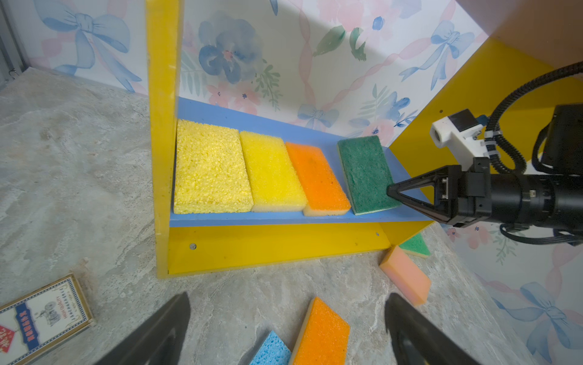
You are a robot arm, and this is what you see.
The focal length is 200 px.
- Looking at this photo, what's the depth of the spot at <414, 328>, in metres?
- 0.072 m, roughly.
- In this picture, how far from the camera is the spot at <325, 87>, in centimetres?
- 60.0 cm, roughly.
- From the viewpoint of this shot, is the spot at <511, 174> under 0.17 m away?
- No.
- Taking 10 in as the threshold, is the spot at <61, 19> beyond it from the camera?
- Yes.
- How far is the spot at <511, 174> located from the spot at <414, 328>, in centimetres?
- It comes to 28.5 cm.
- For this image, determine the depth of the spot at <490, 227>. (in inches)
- I'd say 25.4 in.
